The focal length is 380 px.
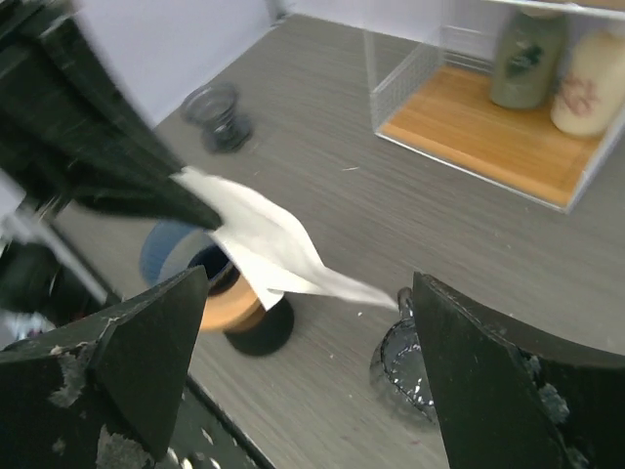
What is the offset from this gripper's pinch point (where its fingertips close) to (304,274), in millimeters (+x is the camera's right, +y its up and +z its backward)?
(-2, -3, -52)

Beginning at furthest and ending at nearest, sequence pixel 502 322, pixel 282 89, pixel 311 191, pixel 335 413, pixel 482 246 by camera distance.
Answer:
pixel 282 89 > pixel 311 191 > pixel 482 246 > pixel 335 413 > pixel 502 322

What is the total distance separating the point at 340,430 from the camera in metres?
0.41

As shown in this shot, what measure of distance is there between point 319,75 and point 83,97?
63.6cm

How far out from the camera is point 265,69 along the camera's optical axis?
80.0 cm

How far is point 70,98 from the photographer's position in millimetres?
171

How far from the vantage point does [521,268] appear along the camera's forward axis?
0.46 meters

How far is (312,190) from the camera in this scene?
59.4 centimetres

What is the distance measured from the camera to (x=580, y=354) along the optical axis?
7.0 cm

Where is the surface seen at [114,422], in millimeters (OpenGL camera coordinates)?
(-44, -41, -83)

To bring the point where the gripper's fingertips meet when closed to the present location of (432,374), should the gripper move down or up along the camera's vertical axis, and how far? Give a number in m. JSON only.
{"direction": "down", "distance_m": 0.028}

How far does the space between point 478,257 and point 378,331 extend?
0.516 feet

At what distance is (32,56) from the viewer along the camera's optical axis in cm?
15.5

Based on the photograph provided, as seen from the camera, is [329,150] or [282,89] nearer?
[329,150]

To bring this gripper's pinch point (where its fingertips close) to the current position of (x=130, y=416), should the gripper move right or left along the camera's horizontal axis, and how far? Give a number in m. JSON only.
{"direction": "left", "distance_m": 0.041}

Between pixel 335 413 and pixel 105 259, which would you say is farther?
pixel 105 259

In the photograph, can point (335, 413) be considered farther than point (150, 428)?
Yes

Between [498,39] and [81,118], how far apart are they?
55.2 centimetres

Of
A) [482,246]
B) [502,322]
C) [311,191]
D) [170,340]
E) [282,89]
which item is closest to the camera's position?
[502,322]

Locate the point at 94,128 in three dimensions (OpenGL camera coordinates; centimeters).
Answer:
(-10.4, 5.0, -18.0)

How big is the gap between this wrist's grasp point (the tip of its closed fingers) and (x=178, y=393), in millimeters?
59

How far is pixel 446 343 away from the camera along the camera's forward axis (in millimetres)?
111

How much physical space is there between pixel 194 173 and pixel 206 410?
0.35 meters

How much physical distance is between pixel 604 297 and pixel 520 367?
0.45m

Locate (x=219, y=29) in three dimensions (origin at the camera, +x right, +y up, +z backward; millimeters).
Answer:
(-217, 467, -866)

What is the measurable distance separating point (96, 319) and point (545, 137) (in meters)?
0.61

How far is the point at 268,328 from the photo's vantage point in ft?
1.46
